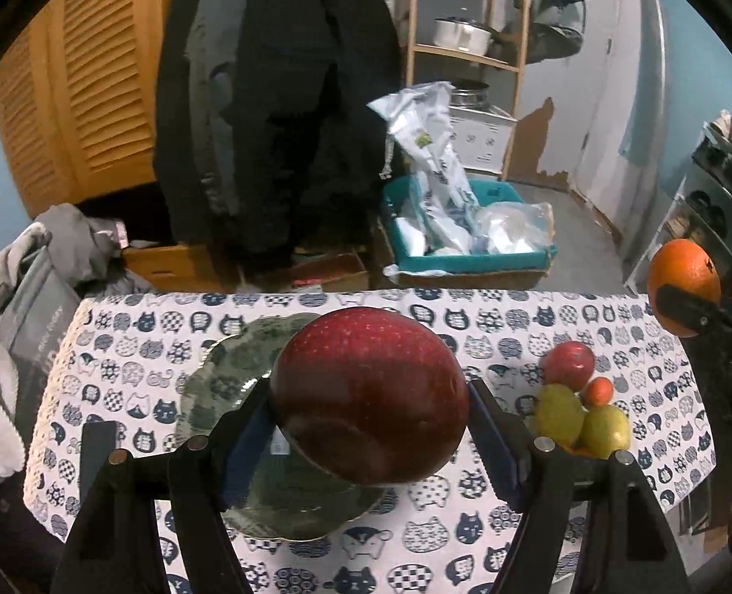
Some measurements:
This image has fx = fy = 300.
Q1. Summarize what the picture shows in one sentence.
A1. A robotic gripper holds a dark red fruit over a green plate on a cat-patterned tablecloth, with other fruit nearby and a cluttered room behind.

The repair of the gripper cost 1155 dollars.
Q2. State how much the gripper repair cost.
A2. The gripper repair cost 1155 dollars.

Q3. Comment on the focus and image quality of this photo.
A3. Fairly clear, slightly soft

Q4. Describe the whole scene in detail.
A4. A black gripper holds a dark red fruit above a table covered with a white cloth printed with cartoon cats. A green scalloped plate sits below the fruit, and more fruit is grouped on the right side of the table. Behind the table are dark hanging clothes, a teal bin with plastic bags, and a shelf with pots.

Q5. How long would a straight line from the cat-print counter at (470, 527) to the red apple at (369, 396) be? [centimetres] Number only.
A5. 25.6

